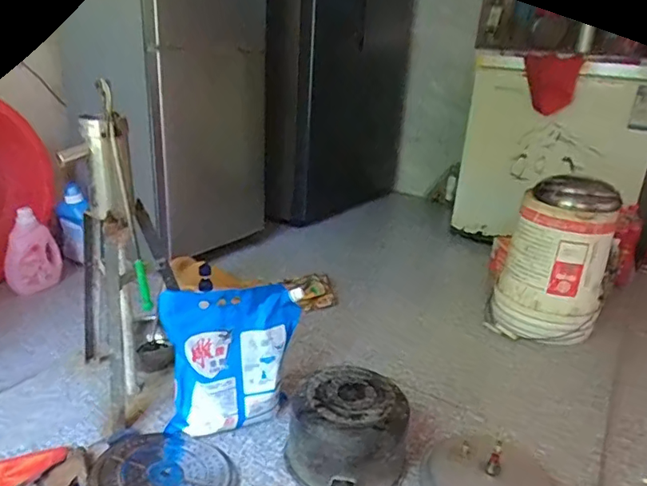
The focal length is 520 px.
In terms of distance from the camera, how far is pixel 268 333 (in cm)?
112.2

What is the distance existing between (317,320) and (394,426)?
58.3 cm

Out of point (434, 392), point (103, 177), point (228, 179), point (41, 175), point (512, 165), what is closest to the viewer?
point (103, 177)

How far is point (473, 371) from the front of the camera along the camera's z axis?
142.5 centimetres

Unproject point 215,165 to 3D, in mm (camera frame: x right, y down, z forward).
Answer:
(-462, -333, 2241)

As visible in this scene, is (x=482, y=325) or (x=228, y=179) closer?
(x=482, y=325)

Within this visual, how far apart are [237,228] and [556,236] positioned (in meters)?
1.425

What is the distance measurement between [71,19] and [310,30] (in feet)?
2.664

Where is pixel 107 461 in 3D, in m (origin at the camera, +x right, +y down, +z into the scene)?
(-0.398, 0.402, 0.966)

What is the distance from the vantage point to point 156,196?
1.772 m

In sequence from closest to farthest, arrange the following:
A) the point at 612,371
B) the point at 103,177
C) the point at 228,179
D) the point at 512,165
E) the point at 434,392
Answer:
the point at 103,177 → the point at 434,392 → the point at 612,371 → the point at 512,165 → the point at 228,179

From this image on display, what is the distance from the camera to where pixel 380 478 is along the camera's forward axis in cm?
96.5

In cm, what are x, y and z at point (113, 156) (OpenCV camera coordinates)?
(-40.6, -16.7, 101.2)

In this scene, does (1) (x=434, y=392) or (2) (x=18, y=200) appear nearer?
(1) (x=434, y=392)

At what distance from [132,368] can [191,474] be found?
32.7 cm

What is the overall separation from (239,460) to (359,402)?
0.282 m

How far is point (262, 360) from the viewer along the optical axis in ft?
3.689

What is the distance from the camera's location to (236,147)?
2.108 m

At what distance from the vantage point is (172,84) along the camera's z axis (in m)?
2.089

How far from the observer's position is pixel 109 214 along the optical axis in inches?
41.74

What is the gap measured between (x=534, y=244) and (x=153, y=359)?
43.53 inches

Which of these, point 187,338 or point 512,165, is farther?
point 512,165

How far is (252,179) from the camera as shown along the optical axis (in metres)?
2.201
